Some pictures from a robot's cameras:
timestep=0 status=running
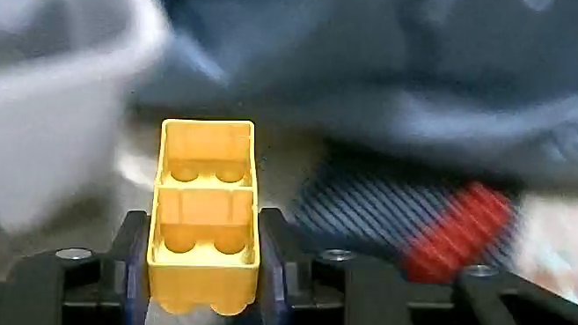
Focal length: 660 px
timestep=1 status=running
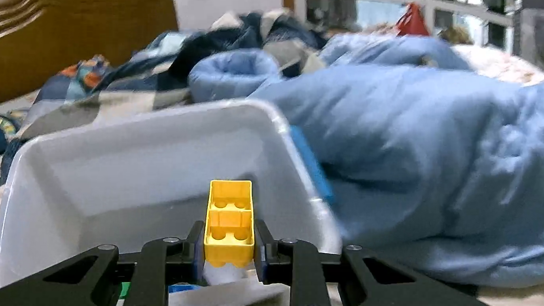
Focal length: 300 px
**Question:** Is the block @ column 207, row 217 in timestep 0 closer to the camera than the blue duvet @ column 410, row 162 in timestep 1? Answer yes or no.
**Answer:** yes

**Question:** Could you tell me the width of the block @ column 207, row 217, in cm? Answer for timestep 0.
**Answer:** 2.2

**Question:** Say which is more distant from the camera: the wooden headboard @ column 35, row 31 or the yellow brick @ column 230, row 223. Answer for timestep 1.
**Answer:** wooden headboard

